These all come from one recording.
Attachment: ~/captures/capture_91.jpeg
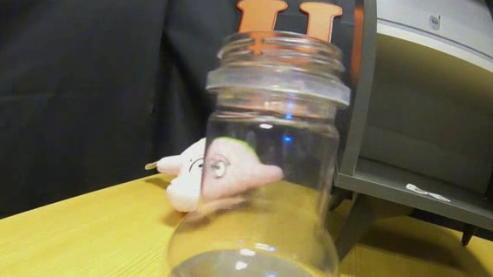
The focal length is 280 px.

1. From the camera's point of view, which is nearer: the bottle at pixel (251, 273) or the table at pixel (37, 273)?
the bottle
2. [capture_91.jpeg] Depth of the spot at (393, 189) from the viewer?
I'd estimate 254 mm.
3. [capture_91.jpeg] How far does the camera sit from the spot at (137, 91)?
Around 790 mm.
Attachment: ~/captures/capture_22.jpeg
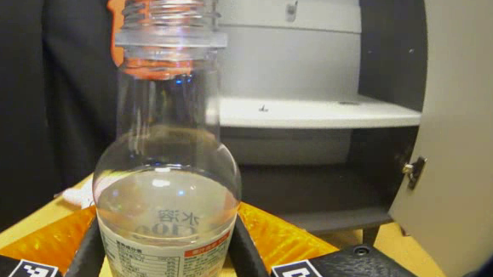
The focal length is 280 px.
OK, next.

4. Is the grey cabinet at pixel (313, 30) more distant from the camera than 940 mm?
no
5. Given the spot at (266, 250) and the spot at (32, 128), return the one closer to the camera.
That would be the spot at (266, 250).
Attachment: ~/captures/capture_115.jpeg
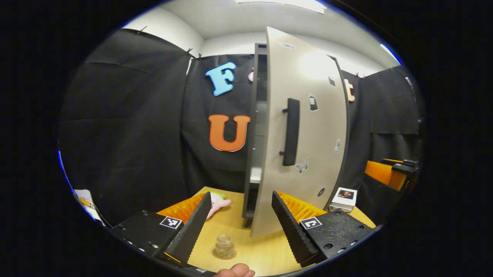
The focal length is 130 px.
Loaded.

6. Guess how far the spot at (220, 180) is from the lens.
Looks like 850 mm.
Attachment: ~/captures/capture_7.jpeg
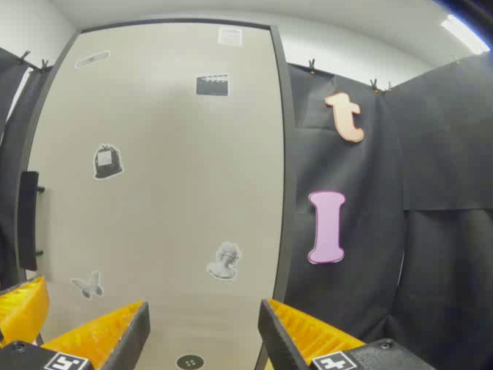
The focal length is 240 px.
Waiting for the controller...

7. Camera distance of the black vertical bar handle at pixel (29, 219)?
Approximately 210 mm.
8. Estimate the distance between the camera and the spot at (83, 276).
That's 248 mm.
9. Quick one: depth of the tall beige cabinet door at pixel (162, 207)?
It's 288 mm away.
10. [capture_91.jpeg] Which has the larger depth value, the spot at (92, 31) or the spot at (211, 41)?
The spot at (211, 41) is the more distant one.
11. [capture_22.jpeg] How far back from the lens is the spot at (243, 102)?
About 460 mm.
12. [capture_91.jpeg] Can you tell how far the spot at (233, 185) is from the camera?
Close to 78 mm.
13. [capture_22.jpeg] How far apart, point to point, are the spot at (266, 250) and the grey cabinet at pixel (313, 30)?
roughly 547 mm
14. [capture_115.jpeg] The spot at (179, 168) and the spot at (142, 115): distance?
Best guess: 530 mm.
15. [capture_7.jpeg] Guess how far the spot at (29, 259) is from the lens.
Maybe 200 mm.
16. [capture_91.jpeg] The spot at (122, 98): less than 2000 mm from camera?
yes
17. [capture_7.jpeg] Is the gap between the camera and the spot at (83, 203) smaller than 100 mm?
no
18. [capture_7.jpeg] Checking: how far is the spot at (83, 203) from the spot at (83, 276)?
About 122 mm.
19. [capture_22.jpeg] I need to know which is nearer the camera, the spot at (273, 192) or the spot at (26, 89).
The spot at (273, 192).
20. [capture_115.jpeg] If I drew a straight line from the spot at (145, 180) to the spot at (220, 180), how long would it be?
~551 mm
